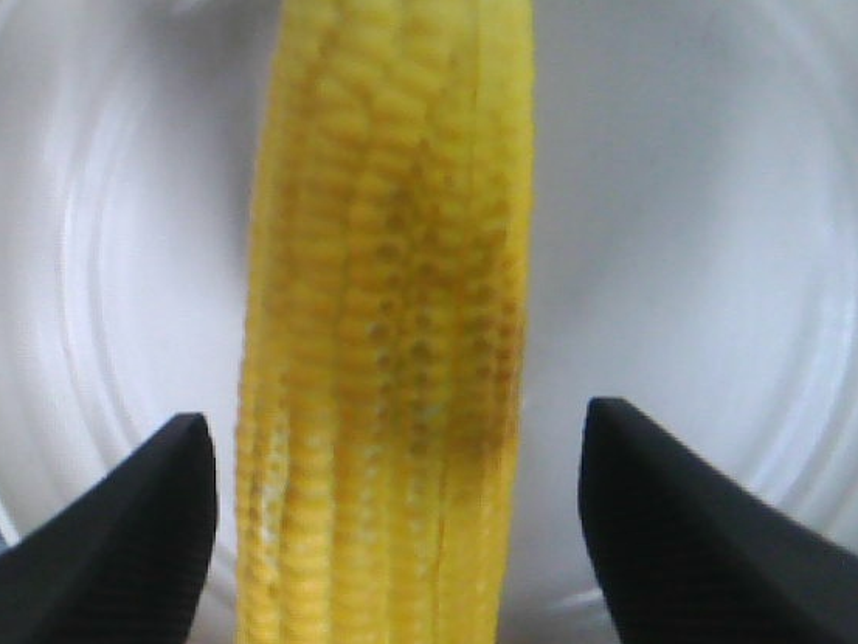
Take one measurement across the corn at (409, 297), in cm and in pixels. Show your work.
Actual size ≈ 4.5 cm
Opposite edges: (249, 288), (525, 305)
Size in the image = √((525 - 249)² + (305 - 288)²) = 277 px
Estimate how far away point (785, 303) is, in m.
0.153
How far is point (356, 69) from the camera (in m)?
0.110
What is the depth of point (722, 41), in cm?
14.2
